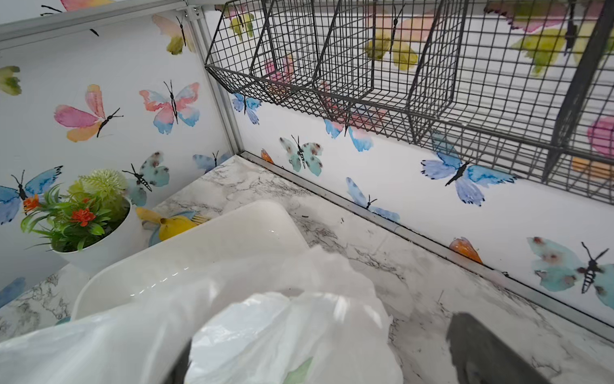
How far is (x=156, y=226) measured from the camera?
60.9 centimetres

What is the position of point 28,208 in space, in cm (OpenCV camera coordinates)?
(-42.3, 2.2, 42.4)

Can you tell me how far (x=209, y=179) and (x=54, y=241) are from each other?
344 millimetres

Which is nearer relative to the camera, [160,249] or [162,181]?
[160,249]

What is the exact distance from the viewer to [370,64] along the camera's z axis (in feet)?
1.359

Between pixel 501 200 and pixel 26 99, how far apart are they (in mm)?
837

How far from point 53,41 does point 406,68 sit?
2.085 ft

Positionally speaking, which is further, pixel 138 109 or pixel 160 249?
pixel 138 109

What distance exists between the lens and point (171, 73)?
662mm

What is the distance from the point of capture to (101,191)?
481 mm

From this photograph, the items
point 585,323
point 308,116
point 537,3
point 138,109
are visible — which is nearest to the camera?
point 537,3

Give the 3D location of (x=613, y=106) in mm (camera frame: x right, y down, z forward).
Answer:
(311, -81, 263)

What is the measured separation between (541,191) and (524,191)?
0.019m

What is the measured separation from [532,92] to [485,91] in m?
0.046

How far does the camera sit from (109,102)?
0.597 metres

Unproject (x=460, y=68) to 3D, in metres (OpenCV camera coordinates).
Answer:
(0.195, -0.147, 0.332)

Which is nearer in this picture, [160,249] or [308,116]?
[160,249]

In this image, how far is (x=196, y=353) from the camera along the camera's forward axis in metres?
0.267

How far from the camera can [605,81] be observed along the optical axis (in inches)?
10.21

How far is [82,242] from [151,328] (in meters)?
0.247

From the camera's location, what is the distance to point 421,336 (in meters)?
0.401

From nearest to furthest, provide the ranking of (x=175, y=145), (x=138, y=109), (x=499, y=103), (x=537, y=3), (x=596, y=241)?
1. (x=537, y=3)
2. (x=499, y=103)
3. (x=596, y=241)
4. (x=138, y=109)
5. (x=175, y=145)

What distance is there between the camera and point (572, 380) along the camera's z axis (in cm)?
34.2
